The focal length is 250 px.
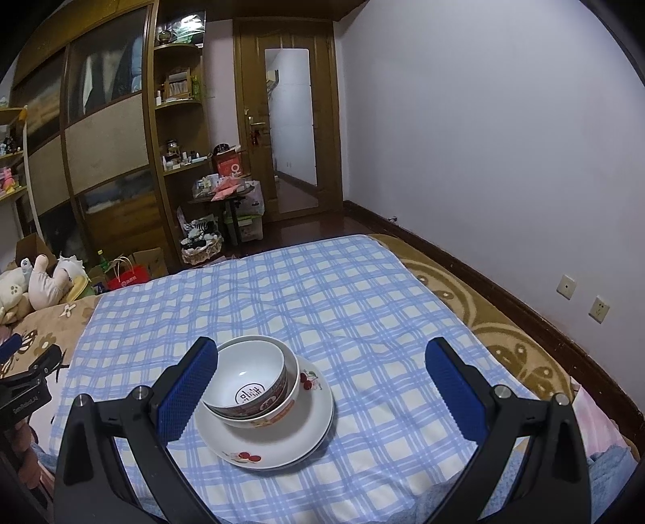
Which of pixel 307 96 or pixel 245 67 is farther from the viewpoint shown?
pixel 307 96

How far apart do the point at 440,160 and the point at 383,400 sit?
1.357 meters

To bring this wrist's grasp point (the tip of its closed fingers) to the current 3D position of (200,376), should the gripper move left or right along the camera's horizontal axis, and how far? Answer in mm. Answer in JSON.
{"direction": "left", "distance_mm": 49}

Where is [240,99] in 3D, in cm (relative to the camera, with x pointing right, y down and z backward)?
(-66.1, -137.4, -162.5)

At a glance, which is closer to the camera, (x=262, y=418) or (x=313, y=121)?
(x=262, y=418)

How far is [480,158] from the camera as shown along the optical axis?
0.961 meters

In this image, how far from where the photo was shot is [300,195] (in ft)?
7.860

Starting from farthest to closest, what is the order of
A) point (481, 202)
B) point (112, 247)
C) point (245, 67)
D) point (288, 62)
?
point (288, 62)
point (245, 67)
point (112, 247)
point (481, 202)

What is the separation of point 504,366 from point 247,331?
0.473 metres

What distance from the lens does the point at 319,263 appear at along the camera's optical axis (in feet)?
2.054

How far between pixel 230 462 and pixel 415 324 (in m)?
0.366

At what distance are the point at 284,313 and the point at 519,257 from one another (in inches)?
43.19

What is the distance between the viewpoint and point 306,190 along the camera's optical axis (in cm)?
238.9

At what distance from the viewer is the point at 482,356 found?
339mm

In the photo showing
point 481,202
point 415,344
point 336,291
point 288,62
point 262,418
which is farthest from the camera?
point 288,62

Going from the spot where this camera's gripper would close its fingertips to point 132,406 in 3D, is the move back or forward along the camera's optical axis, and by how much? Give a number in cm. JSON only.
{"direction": "back", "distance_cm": 7.7}

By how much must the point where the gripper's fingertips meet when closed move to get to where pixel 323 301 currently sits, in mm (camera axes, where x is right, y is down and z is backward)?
(4, 33, -365)

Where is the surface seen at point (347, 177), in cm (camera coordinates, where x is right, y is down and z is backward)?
(25.6, -87.2, -231.3)

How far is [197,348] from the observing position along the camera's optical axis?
8.8 cm

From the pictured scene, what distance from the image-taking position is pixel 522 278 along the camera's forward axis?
0.897 m

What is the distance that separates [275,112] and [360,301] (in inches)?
87.09

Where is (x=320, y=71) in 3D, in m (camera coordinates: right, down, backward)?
(-0.007, -1.758, -1.732)

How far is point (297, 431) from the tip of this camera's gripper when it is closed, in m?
0.221

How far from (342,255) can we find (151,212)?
1.353 meters

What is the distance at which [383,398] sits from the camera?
29.8cm

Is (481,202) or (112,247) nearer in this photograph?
(481,202)

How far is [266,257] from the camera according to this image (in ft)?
2.230
